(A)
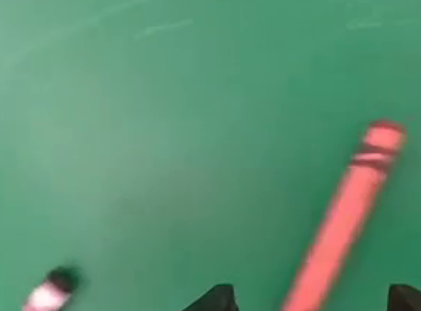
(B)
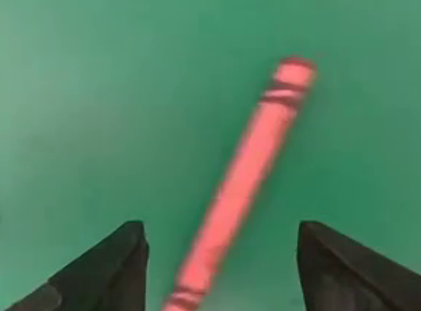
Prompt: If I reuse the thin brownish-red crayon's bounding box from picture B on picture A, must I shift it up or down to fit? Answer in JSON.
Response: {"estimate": "down"}

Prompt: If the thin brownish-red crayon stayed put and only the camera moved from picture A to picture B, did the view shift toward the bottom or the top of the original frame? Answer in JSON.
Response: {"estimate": "the bottom"}

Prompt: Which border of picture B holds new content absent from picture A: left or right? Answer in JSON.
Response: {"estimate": "right"}

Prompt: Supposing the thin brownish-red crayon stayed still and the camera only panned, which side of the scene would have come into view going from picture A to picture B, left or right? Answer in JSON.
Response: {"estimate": "right"}

